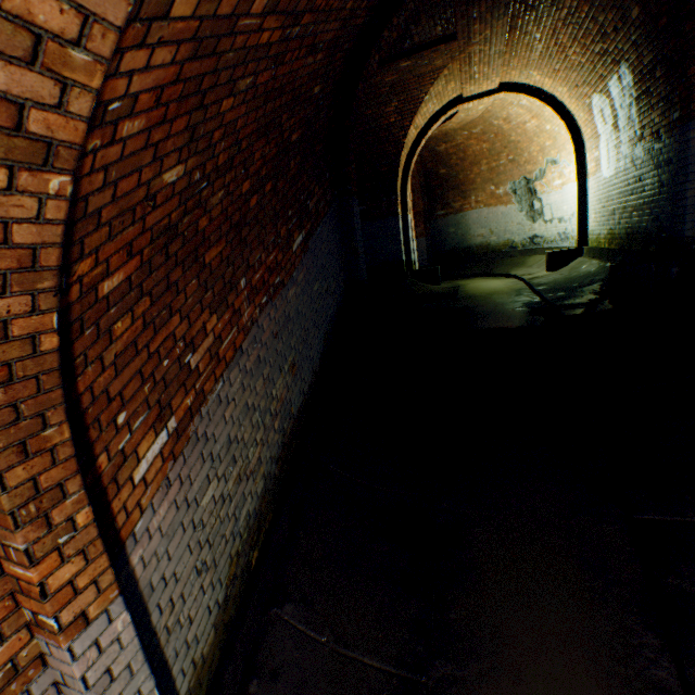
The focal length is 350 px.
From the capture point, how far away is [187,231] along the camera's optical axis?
229 centimetres

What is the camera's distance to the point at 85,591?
159 centimetres

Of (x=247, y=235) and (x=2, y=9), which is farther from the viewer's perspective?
(x=247, y=235)

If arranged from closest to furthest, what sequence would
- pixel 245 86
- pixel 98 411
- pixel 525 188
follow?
pixel 98 411 < pixel 245 86 < pixel 525 188

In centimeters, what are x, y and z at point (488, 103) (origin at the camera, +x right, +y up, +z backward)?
(377, 653, -931)

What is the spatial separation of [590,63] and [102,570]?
9.38 meters

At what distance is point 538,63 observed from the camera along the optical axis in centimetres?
717

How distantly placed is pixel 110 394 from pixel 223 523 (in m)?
1.46

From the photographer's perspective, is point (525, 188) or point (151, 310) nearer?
point (151, 310)

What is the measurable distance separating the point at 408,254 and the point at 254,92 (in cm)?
822

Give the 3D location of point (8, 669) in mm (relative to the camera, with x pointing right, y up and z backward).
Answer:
(-1453, -1379, -1488)

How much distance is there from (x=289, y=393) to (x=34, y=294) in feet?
9.00

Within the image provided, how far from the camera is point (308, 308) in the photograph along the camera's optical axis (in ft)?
14.3

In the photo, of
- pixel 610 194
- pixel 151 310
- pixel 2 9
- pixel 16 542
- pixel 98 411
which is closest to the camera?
pixel 2 9

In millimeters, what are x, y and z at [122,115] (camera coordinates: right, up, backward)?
(-897, 923, -1384)

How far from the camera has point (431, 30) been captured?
18.9 ft

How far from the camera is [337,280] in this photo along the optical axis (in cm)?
528

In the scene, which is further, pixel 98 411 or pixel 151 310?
pixel 151 310

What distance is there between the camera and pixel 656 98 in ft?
16.3

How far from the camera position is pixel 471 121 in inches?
421

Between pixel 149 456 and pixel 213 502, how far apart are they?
754 millimetres

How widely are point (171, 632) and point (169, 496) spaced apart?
2.86ft

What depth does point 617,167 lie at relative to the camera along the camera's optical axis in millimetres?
6562
